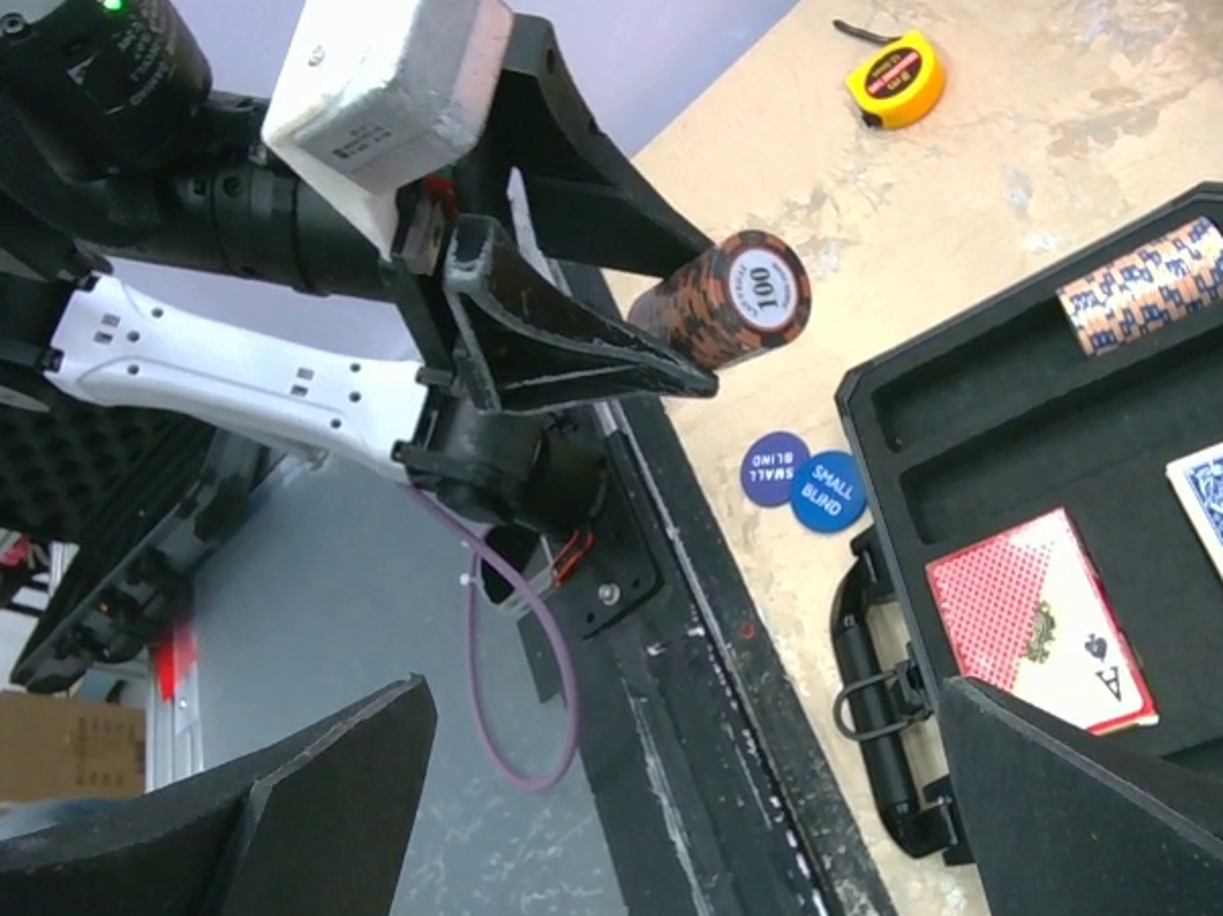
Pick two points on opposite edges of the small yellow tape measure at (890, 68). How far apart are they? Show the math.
Actual span ≈ 6.2 cm
Edges: (847, 78), (938, 58)
Span in the image = √((938 − 847)² + (78 − 58)²) = 93 px
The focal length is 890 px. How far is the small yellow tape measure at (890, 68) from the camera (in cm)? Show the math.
Depth = focal length × actual span / span in the image = 890 × 6.2 / 93 = 59.3 cm
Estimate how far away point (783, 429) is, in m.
0.551
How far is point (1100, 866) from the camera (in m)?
0.086
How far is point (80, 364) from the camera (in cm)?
45.8
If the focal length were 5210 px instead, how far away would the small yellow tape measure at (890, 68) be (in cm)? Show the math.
Depth = focal length × actual span / span in the image = 5210 × 6.2 / 93 = 347.3 cm
